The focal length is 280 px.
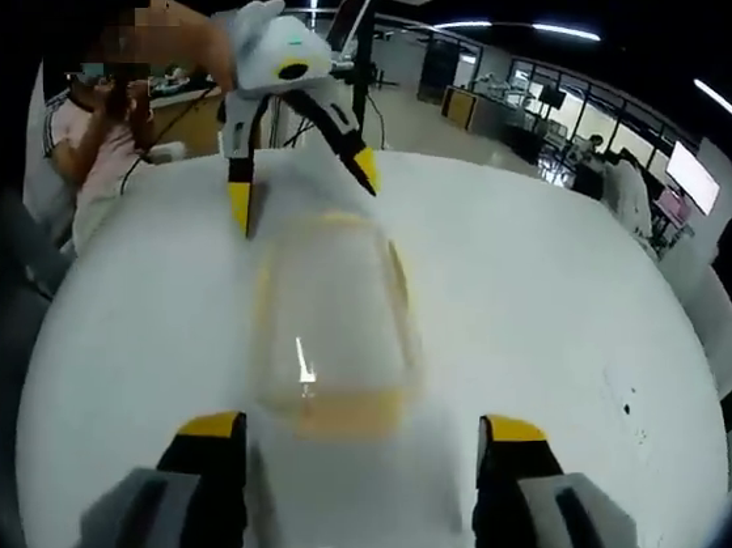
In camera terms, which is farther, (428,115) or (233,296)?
(428,115)

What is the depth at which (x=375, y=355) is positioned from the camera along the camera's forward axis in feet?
0.60

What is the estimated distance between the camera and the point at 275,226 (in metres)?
0.27

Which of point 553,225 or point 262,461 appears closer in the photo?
point 262,461

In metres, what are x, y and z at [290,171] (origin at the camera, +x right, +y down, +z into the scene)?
(-0.106, -0.145, 0.362)

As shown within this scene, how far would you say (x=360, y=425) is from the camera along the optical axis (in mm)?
146

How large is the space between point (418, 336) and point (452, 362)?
3.2cm

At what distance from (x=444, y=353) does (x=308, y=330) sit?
0.328 feet

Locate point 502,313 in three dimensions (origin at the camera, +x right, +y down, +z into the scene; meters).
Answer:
(0.123, 0.034, 0.228)

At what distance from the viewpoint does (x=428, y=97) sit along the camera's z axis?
4865mm

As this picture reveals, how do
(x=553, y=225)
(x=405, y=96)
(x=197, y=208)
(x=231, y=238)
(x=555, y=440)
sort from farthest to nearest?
(x=405, y=96) → (x=553, y=225) → (x=197, y=208) → (x=231, y=238) → (x=555, y=440)

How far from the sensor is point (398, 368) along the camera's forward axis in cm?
17.7

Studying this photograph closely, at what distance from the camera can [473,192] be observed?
15.86 inches

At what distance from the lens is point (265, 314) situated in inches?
7.57

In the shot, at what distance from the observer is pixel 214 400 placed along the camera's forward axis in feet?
0.46

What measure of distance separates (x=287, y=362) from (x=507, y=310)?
19.5 centimetres

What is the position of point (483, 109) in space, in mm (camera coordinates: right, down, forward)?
(1936, -2726, 3658)

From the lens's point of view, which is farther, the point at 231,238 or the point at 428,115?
the point at 428,115

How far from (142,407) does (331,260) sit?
19.4 cm

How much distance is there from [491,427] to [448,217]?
278 millimetres

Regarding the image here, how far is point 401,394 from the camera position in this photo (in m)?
0.16

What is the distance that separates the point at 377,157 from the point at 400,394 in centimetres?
38.9

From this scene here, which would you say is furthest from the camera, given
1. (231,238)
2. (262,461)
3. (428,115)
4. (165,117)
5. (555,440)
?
(428,115)
